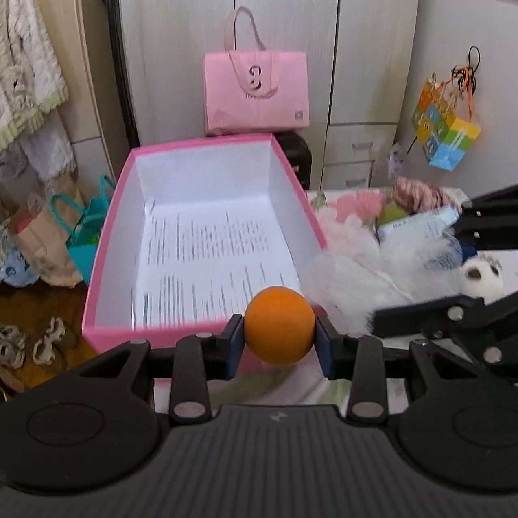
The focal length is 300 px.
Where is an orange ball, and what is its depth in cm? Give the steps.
Location: (278, 318)
Endpoints: (279, 287), (279, 364)
Apparent size = 364 - 287 = 77 px
True size ~ 3.6 cm
Depth = focal length * true size / apparent size = 300 * 3.6 / 77 = 14.0 cm
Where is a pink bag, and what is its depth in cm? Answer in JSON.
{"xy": [253, 90], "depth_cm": 80.0}
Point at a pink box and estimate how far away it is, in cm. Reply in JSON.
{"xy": [210, 221], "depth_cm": 42.5}
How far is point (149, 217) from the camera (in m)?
0.42
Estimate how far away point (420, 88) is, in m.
0.95
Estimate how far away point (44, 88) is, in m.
0.61
